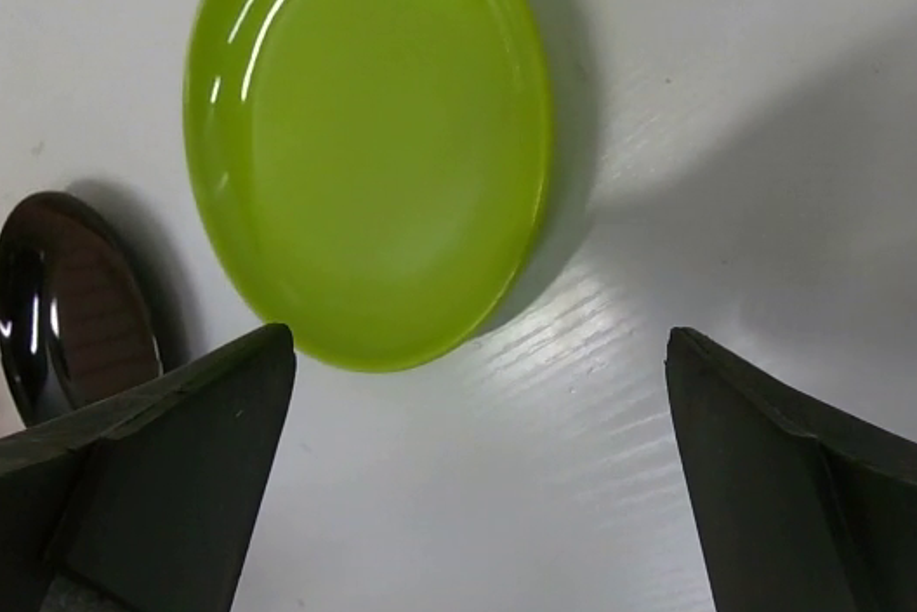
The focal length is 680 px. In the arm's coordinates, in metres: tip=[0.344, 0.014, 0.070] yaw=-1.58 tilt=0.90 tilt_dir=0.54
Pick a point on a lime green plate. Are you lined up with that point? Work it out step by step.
Lime green plate: at (370, 126)
Spot straight below the gripper: (586, 301)
Gap right in the picture ≈ -0.072 m
Gap up in the picture ≈ 0.050 m
Picture right, in the arm's axes = (cos(yaw), sin(yaw)) = (cos(-1.58), sin(-1.58)) = (-0.009, -1.000)
Picture up, in the arm's axes = (-sin(yaw), cos(yaw)) = (1.000, -0.009)
Move = gap right × picture right + gap up × picture up = -0.072 × (-0.009, -1.000) + 0.050 × (1.000, -0.009) = (0.051, 0.072) m
New position = tip + move = (0.344, 0.014) + (0.051, 0.072) = (0.395, 0.086) m
Length of the move = √(0.051² + 0.072²) = 0.088 m
Lined up (within 0.02 m)? 0.088 ≥ 0.02, so no
